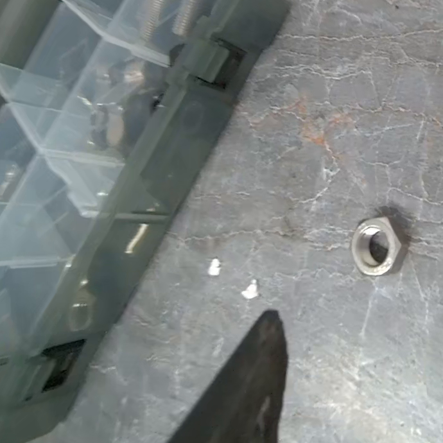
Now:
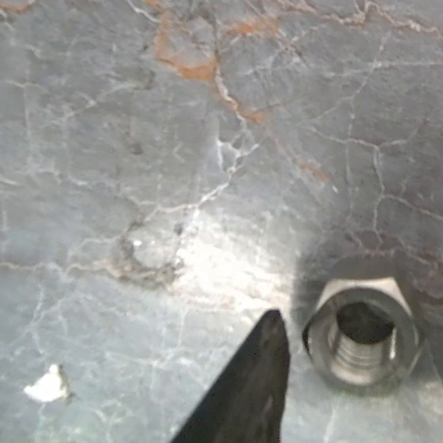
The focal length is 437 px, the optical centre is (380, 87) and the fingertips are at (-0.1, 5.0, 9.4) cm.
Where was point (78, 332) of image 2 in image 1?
[265, 262]
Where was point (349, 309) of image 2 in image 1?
[375, 245]
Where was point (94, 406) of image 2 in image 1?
[268, 301]
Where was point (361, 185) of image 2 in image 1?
[381, 184]
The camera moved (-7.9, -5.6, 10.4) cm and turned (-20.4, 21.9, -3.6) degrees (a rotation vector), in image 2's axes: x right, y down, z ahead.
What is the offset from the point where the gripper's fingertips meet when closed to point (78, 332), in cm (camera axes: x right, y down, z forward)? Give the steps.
Match in image 1: (265, 262)
Lens distortion: small
With the camera's turn undone = (265, 262) rotated by (20.4, -21.9, 3.6) degrees = (65, 99)
Shift in y = 99 − 332 = -233 px
Pixels from centre = 99 − 87 = 12 px
Depth = (focal length × move down − pixels from centre × move ahead) / shift = (437 × (-5.6) − 12 × 10.4) / (-233) = (-2447.2 − 124.8) / (-233) = -2572 / (-233) = 11.0 cm
Right of the camera ≈ -7.6 cm
Down from the camera ≈ 5.8 cm
From the fingertips = (right, down, depth) − fingertips = (-7.6, 5.8, 11.0) − (-0.1, 5.0, 9.4) = (-7.5, 0.8, 1.6) cm
Between the fingers? no
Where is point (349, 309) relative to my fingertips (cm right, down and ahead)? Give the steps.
Match in image 1: (375, 245)
Lens distortion: small
With the camera's turn undone = (375, 245) rotated by (20.4, -21.9, 3.6) degrees = (197, 81)
Shift in y = 81 − 309 = -228 px
Pixels from centre = 81 − 87 = -6 px
Depth = (focal length × move down − pixels from centre × move ahead) / shift = (437 × (-5.6) − (-6) × 10.4) / (-228) = (-2447.2 − (-62.4)) / (-228) = -2384.8 / (-228) = 10.5 cm
Right of the camera ≈ -0.8 cm
Down from the camera ≈ 5.0 cm
From the fingertips = (right, down, depth) − fingertips = (-0.8, 5.0, 10.5) − (-0.1, 5.0, 9.4) = (-0.7, 0.0, 1.1) cm
Between the fingers? maybe
